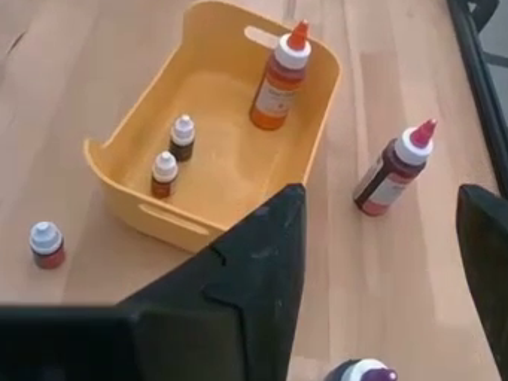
Query: Scanning the photo from the right edge inward, does the bigger orange-tipped bottle @ [283, 79] show up earlier than the red-topped bottle @ [402, 161]?
Result: no
Query: Could the gripper sweep through the whole left half of the photo and hit the red nozzle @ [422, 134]?
Result: no
Query: If your eyes travel down the frame, which of the red-topped bottle @ [402, 161] or the bigger orange-tipped bottle @ [283, 79] is the final one they meet?
Result: the red-topped bottle
Query: If the image were flipped left-to-right, on which side of the red nozzle would the bigger orange-tipped bottle @ [283, 79] be, right or left?
Result: right
